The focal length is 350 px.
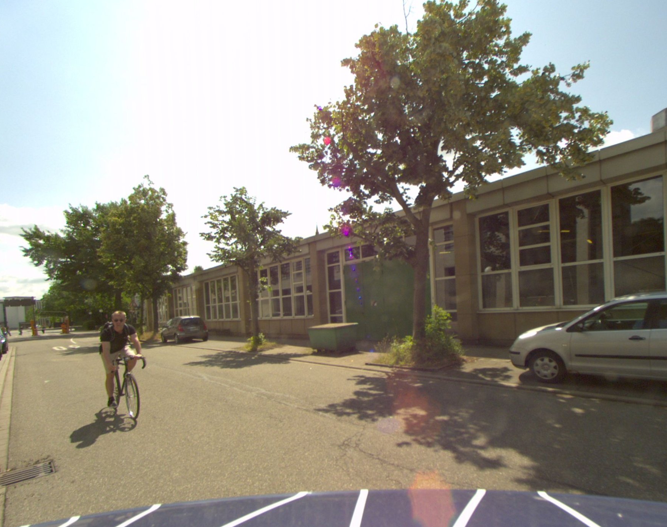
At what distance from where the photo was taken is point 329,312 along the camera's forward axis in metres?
16.5

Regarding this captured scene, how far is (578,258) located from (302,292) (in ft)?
54.6

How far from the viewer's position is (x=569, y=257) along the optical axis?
2011 centimetres

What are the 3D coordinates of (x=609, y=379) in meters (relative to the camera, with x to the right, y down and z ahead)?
(4.20, 1.73, 4.69)

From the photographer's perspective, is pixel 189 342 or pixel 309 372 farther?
pixel 189 342

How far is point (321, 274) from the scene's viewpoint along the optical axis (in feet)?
54.4

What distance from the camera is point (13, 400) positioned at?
8144 millimetres

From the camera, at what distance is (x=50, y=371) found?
498 inches

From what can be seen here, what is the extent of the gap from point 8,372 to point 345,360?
12478mm

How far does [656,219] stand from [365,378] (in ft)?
76.1

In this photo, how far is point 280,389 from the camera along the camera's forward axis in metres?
7.11

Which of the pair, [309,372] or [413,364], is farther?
[309,372]

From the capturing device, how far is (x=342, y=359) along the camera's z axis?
10583mm

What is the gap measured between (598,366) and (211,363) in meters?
11.1

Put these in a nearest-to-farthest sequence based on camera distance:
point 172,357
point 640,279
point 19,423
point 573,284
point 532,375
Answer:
point 532,375 → point 19,423 → point 640,279 → point 573,284 → point 172,357

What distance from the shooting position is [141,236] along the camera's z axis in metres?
25.2

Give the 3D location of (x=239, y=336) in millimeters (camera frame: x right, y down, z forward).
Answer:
(-6234, 4974, 23550)

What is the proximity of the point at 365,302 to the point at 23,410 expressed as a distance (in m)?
10.8

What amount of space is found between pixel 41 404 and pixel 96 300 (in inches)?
2811

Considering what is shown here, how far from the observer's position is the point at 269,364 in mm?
10881

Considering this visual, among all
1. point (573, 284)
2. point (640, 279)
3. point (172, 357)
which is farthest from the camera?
point (172, 357)

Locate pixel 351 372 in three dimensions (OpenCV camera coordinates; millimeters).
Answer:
(499, 2806, 8665)
